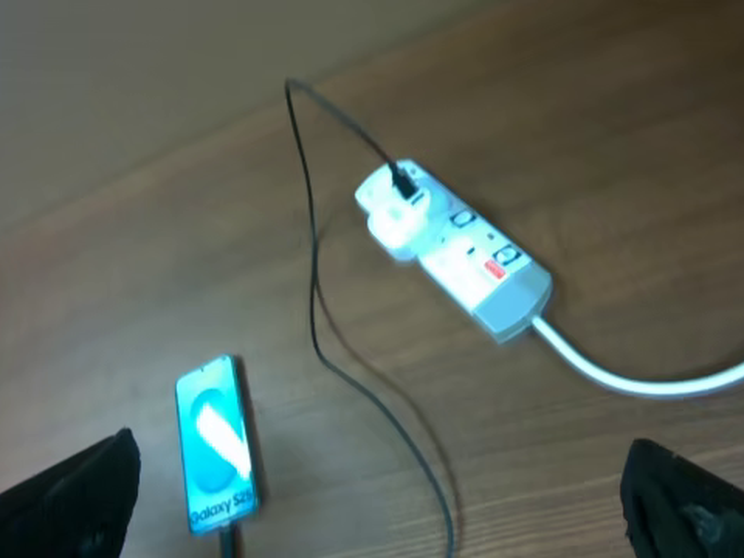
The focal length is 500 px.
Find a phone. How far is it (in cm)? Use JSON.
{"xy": [216, 433], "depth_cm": 44.7}
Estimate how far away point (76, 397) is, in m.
0.539
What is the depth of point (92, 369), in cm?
54.9
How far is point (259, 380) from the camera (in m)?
0.465
